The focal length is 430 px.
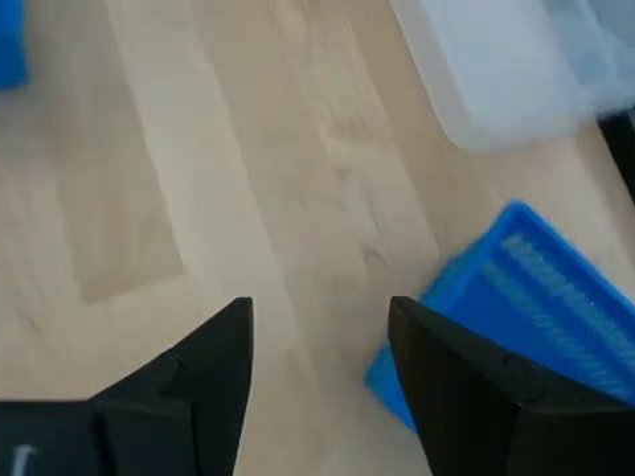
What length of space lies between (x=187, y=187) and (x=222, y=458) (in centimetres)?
16.0

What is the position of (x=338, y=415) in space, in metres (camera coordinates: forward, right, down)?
(0.209, 0.010, 0.087)

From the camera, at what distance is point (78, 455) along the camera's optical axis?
3.4cm

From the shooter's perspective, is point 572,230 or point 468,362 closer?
point 468,362

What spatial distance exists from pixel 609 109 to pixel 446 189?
113 millimetres

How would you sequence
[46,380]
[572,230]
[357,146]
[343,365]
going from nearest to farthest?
1. [46,380]
2. [343,365]
3. [357,146]
4. [572,230]

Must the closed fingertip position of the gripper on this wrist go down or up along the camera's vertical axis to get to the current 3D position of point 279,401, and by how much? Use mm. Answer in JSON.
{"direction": "down", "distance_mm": 59}

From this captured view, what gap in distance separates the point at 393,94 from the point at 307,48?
5.9 centimetres

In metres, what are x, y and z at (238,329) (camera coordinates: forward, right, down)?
(0.083, -0.016, 0.018)

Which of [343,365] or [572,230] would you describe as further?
[572,230]

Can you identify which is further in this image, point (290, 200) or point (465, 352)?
point (290, 200)

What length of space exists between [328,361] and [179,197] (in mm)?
111

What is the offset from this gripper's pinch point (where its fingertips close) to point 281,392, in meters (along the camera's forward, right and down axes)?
(0.093, -0.019, 0.055)

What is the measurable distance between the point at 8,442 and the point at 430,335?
7.0 cm

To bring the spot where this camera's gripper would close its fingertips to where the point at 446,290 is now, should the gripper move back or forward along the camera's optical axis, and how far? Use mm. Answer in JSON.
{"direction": "forward", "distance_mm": 76}

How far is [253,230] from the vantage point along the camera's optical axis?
21.7 centimetres

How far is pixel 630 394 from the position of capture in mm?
240

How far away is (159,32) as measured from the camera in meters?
0.226

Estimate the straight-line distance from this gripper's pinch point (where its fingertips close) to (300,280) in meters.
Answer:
0.110

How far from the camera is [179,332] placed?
194mm

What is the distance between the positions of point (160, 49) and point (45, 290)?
13.8 cm

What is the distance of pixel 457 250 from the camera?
0.254 metres

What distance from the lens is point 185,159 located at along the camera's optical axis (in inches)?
8.44

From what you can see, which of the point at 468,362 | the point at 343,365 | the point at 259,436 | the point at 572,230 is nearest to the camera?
the point at 468,362

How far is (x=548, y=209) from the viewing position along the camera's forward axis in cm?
28.3

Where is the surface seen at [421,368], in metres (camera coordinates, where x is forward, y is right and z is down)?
(0.089, 0.021, 0.027)

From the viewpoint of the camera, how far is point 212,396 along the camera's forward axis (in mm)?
65
